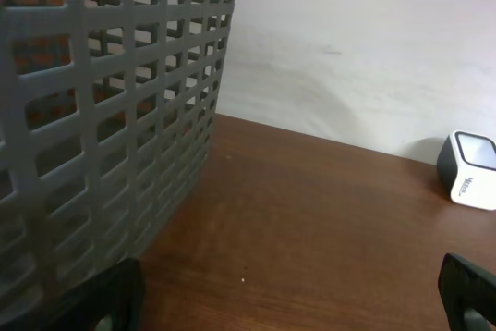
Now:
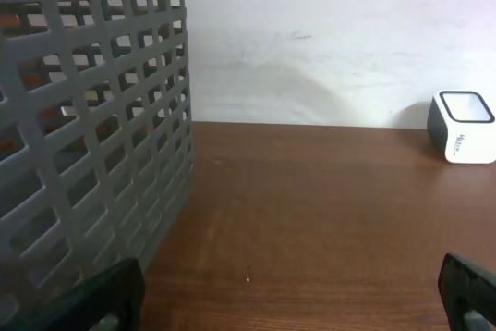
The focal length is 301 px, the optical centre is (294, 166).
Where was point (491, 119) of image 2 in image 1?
out of view
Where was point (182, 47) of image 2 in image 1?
[221, 40]
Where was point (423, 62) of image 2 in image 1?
[444, 100]
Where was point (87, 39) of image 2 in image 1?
[150, 17]
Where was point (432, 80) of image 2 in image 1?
[449, 119]
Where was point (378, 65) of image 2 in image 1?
[400, 93]
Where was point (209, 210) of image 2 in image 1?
[213, 203]
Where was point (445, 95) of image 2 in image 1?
[460, 136]
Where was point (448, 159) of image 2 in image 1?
[452, 198]
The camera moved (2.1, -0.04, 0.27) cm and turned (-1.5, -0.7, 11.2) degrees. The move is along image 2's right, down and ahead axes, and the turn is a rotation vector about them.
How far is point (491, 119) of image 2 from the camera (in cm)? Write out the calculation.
In image 1: out of view, so can't triangulate
Depth ≈ 49.0 cm
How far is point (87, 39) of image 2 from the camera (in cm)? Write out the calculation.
In image 1: (150, 17)
Lens distortion: small
With the camera's turn undone = (150, 17) rotated by (1.5, 0.7, -11.2) degrees = (126, 39)
Disparity in x = 126 − 87 = 39 px
Pixels from centre = 126 − 294 = -168 px
Depth = (focal length × move right − pixels from centre × move ahead) ÷ disparity = (301 × 2.1 − (-168) × 0.27) ÷ 39 = (632.1 − (-45.36)) ÷ 39 = 677.46 ÷ 39 = 17.4 cm
